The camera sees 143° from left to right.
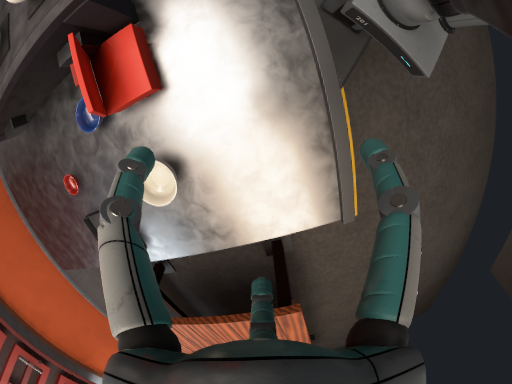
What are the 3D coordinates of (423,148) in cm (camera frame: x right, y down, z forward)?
(147.7, -38.3, 135.8)

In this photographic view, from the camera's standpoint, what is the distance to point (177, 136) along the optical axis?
475 millimetres

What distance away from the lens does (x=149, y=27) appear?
0.336 meters

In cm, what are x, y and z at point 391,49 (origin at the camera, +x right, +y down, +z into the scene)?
(37.4, -39.4, 38.2)

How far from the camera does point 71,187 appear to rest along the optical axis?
20.27 inches

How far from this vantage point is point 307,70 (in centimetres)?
40.5

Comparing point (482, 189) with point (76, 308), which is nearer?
point (482, 189)

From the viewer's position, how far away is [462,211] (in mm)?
1720

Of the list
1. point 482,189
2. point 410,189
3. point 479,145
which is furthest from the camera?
point 482,189

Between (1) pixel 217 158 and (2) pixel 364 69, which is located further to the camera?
(2) pixel 364 69

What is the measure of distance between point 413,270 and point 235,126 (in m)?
0.470

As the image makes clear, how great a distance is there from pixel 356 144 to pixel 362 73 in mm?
527

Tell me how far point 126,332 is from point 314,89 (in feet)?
1.665

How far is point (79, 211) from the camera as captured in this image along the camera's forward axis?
0.581 m

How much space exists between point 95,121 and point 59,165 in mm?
280

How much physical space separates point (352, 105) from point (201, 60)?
1.193m

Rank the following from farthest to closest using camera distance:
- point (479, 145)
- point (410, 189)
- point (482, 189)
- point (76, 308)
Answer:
point (76, 308) → point (482, 189) → point (479, 145) → point (410, 189)

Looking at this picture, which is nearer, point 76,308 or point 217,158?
point 217,158

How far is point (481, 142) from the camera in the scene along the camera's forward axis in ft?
4.184

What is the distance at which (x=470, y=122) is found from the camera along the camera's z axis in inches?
46.88

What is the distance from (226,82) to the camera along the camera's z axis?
1.373 feet

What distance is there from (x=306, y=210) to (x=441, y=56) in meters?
1.911

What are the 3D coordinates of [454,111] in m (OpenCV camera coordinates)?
(1.859, -0.754, 1.166)
